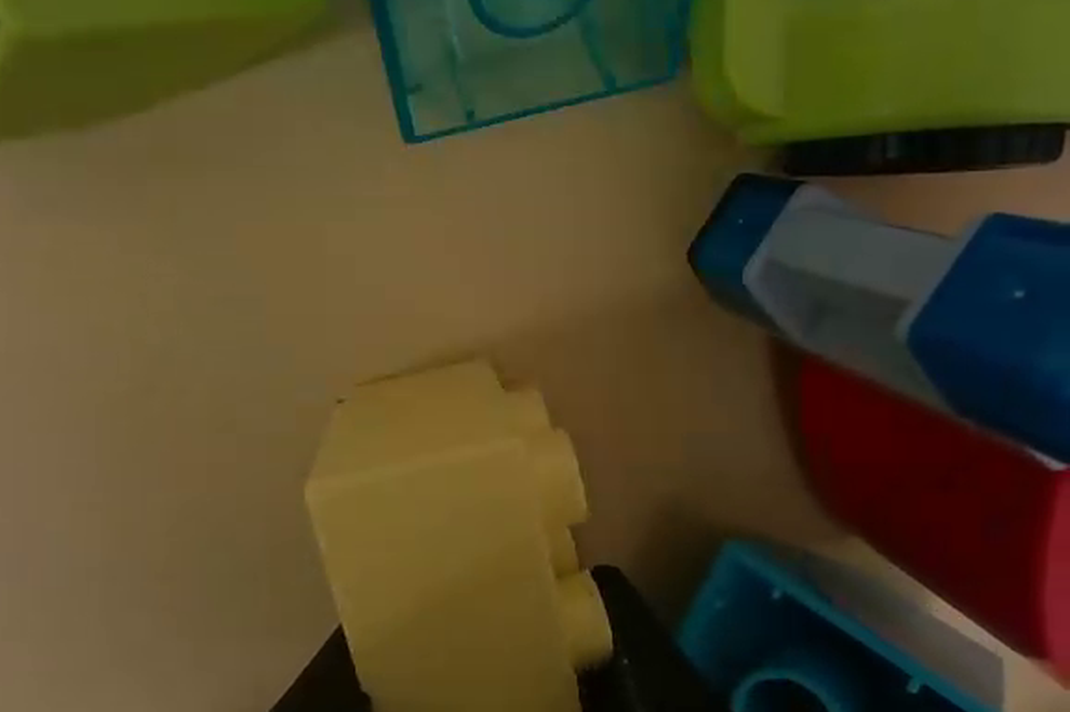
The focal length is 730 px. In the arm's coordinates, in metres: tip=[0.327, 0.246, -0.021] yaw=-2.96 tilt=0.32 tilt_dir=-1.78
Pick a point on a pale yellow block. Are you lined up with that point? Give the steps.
Pale yellow block: pixel (447, 549)
Going straight down, the gripper lands at: (494, 614)
Error right in the picture ≈ -0.007 m
Error up in the picture ≈ 0.022 m
Picture right, in the arm's axes = (cos(yaw), sin(yaw)) = (cos(-2.96), sin(-2.96)) = (-0.984, -0.181)
Picture up, in the arm's axes = (-sin(yaw), cos(yaw)) = (0.181, -0.984)
Move = error right × picture right + error up × picture up = -0.007 × (-0.984, -0.181) + 0.022 × (0.181, -0.984) = (0.011, -0.020) m
Goal = tip + move = (0.327, 0.246) + (0.011, -0.020) = (0.338, 0.226) m
Distance to move = √(0.011² + (-0.020)²) = 0.023 m
Lined up (within 0.02 m)? 0.023 ≥ 0.02, so no
